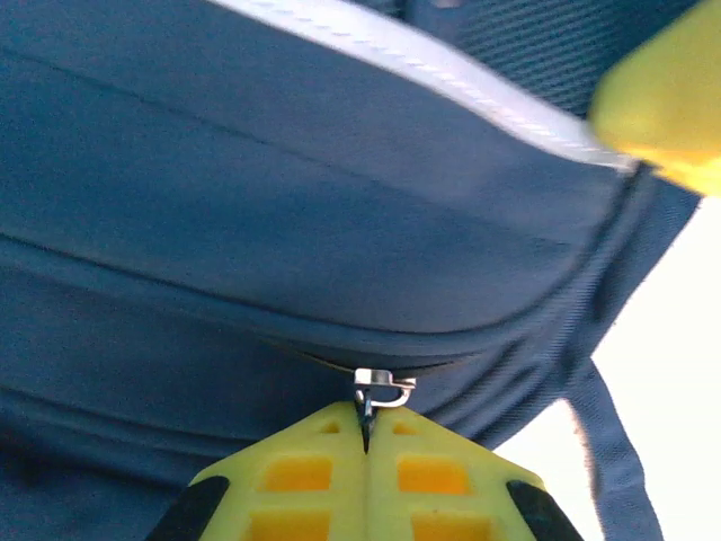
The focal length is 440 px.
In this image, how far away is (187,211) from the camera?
82 mm

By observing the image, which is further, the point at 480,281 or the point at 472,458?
the point at 480,281

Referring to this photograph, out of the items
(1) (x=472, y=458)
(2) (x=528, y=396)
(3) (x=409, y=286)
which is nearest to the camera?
(1) (x=472, y=458)

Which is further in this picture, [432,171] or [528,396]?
[528,396]

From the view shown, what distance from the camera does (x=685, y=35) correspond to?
77 mm

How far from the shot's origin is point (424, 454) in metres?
0.070

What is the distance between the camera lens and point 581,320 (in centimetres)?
12.8

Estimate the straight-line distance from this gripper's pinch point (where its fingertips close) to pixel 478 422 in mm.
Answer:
45

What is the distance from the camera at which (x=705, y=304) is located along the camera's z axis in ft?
0.606

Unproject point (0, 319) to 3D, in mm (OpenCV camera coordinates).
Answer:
(-72, 10, 86)

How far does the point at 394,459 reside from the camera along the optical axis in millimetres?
68

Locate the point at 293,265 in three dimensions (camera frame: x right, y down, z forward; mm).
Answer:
(-13, -1, 88)

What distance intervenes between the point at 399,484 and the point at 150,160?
70 mm

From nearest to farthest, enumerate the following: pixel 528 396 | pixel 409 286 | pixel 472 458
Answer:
pixel 472 458, pixel 409 286, pixel 528 396

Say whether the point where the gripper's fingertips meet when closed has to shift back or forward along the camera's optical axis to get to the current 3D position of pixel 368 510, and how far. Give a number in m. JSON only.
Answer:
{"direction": "back", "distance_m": 0.037}

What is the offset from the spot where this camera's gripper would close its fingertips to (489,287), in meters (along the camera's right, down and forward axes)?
(0.028, -0.030, 0.005)

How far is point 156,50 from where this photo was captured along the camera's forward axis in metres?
0.077

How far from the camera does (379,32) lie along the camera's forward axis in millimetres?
82

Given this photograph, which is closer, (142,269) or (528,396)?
(142,269)

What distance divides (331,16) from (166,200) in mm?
46

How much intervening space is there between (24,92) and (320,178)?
53 mm

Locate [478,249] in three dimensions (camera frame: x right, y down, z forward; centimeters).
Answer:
(2.5, -0.4, 9.5)

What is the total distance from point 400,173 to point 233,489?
62 mm

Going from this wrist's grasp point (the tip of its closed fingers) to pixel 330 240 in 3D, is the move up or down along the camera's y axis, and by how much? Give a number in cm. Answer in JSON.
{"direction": "up", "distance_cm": 4.0}

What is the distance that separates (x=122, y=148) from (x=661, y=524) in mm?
225

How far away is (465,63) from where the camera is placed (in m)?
0.086

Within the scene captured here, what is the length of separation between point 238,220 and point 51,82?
0.039 m
